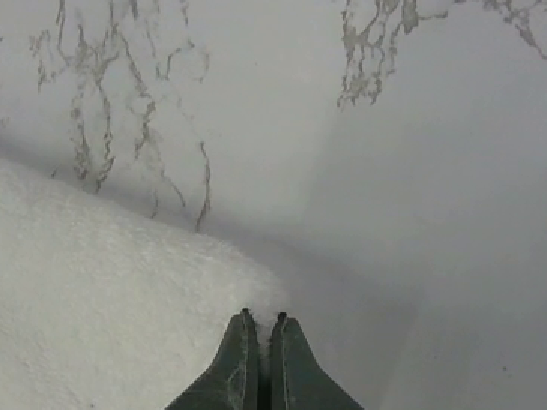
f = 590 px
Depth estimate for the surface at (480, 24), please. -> 167 millimetres
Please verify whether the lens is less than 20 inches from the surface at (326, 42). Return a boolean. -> True
